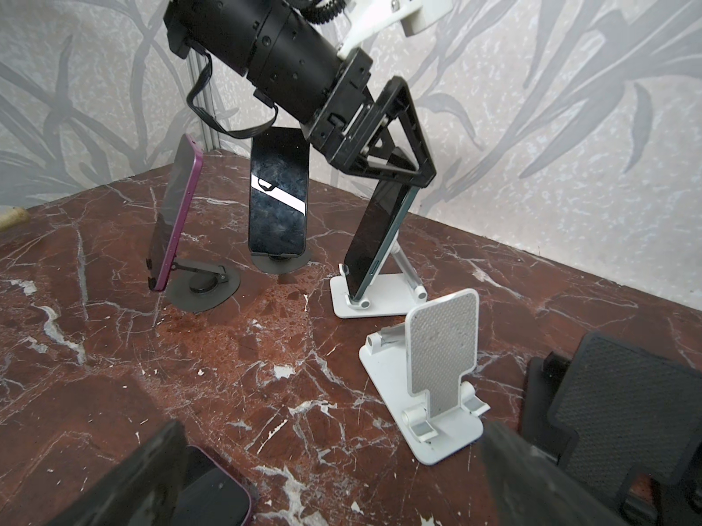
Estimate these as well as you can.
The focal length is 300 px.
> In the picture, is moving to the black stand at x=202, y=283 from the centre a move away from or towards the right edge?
Away from
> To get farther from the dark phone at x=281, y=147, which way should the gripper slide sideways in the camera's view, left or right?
Right
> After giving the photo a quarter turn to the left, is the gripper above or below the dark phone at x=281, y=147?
Above
